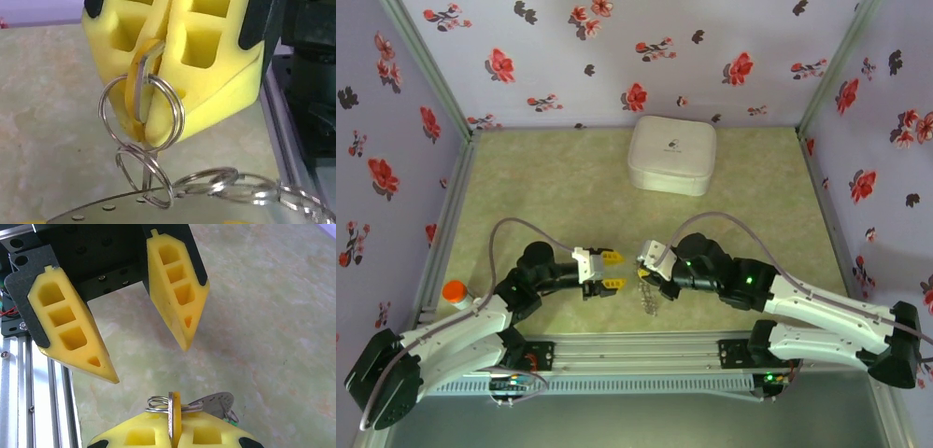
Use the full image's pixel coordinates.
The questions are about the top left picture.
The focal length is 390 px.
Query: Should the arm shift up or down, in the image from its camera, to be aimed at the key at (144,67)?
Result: Nudge it up.
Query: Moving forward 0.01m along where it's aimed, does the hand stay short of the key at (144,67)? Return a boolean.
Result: True
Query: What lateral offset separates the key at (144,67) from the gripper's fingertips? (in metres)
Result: Maybe 0.003m to the right.
